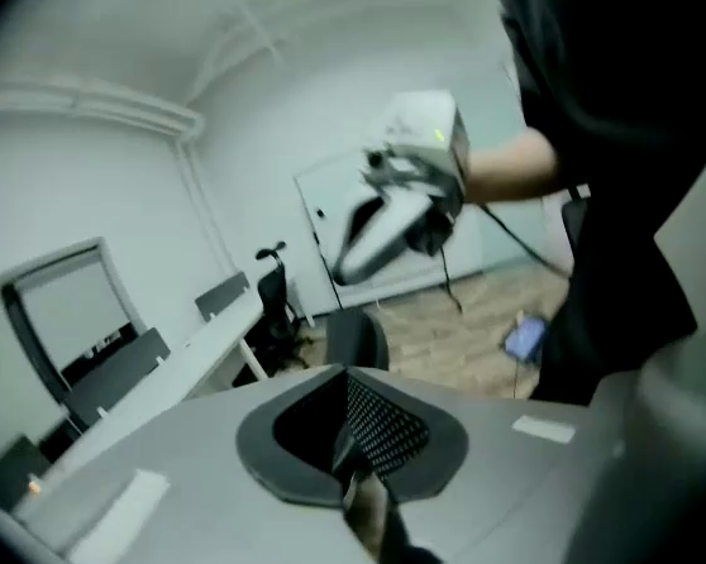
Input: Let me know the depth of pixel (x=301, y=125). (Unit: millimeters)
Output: Roughly 1680 mm from the viewpoint.
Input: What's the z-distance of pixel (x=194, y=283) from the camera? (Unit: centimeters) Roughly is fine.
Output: 153 cm, roughly.
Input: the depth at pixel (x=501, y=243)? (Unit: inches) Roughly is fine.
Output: The depth is 85 in.
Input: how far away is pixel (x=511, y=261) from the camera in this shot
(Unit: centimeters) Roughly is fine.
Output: 224 cm, roughly.
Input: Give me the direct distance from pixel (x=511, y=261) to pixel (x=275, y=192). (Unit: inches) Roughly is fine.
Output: Roughly 126 in in a straight line.
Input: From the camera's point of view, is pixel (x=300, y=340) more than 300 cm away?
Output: nope
